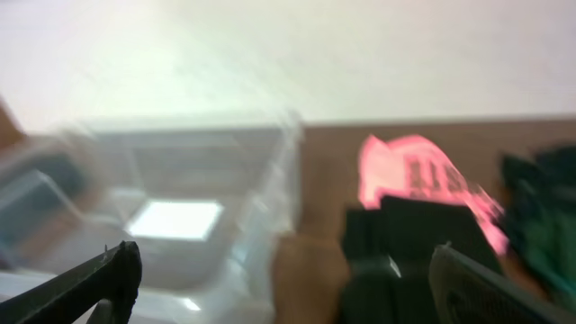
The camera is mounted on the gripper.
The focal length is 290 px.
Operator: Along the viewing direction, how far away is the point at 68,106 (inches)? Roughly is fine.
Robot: 32 inches
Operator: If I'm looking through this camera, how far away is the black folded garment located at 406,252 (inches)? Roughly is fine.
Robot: 11 inches
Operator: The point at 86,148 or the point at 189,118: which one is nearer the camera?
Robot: the point at 86,148
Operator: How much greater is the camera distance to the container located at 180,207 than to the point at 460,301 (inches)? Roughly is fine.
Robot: 15 inches
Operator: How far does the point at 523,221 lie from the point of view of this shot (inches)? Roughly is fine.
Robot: 12 inches
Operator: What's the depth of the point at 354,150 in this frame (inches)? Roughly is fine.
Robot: 21 inches
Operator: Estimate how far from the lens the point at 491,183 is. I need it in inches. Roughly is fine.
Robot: 16 inches
